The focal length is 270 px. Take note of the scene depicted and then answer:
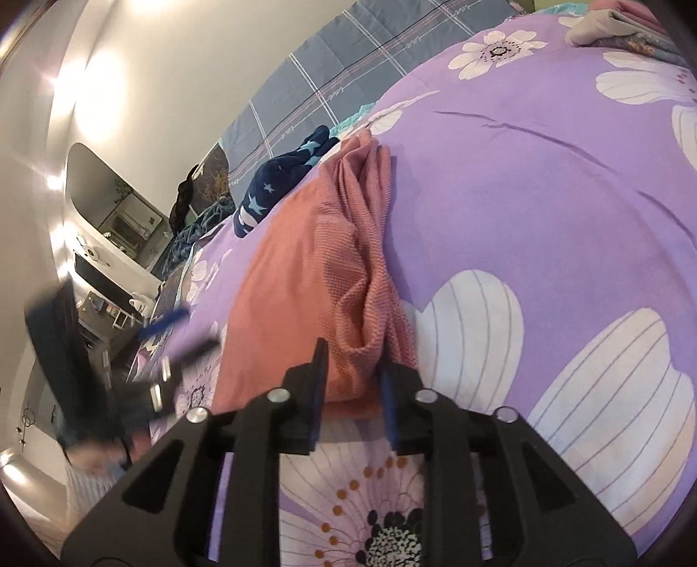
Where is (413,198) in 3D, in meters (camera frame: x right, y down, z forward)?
(0.045, -0.054, 0.178)

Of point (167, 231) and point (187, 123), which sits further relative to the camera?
point (167, 231)

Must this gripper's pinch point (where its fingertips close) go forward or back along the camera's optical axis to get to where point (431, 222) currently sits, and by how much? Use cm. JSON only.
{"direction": "forward", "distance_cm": 2.3}

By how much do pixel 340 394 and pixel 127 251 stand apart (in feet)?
13.802

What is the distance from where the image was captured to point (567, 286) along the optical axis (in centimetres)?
8.0

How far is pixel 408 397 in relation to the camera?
7.8 cm

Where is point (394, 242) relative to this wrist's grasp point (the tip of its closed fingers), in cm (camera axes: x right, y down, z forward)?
(2.7, -5.8, 3.7)

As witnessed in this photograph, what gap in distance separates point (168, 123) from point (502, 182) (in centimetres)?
188.2

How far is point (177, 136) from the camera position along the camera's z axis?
1271 millimetres

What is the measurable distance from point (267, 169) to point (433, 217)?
0.400m

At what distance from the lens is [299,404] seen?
78mm

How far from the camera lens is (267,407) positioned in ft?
0.229

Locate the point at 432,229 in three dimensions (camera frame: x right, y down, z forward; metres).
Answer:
(0.048, -0.027, 0.150)

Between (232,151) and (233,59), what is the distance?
0.549 m

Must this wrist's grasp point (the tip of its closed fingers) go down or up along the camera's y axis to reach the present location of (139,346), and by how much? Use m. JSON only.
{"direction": "down", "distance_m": 0.029}

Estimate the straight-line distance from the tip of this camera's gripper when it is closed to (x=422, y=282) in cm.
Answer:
5.0

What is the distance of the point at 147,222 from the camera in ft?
10.531

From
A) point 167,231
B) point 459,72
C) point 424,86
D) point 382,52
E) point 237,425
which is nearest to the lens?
point 237,425

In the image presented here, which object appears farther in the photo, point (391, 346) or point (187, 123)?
point (187, 123)

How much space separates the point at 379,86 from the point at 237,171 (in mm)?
739

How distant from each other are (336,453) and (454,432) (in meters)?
0.087

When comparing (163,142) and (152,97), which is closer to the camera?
(152,97)

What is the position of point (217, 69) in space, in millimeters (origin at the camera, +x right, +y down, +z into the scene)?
(-718, -1121, 988)

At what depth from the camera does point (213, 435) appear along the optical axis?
60 millimetres

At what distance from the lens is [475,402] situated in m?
0.088

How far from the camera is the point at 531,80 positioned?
0.143 meters

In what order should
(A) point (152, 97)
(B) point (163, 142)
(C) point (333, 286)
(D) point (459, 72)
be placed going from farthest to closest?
(B) point (163, 142), (A) point (152, 97), (D) point (459, 72), (C) point (333, 286)
